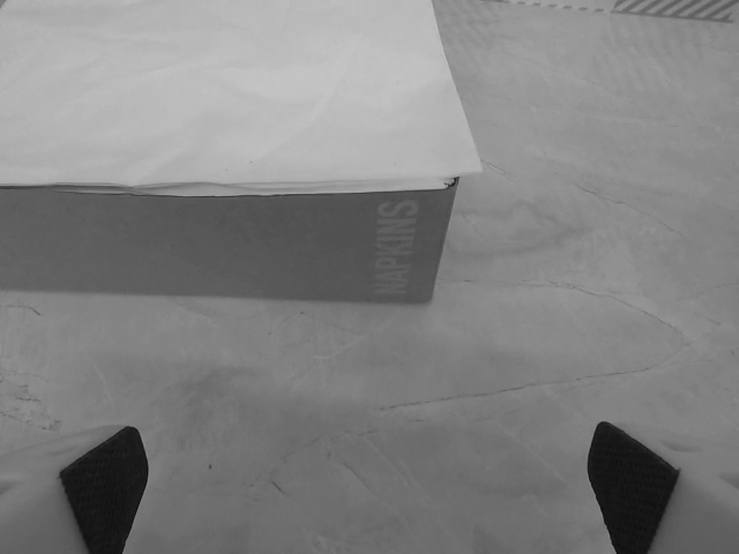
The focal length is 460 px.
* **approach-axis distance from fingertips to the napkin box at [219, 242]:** 7.2 cm
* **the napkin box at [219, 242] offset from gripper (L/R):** Left: 4.8 cm
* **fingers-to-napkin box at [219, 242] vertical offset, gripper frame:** Up: 1.7 cm
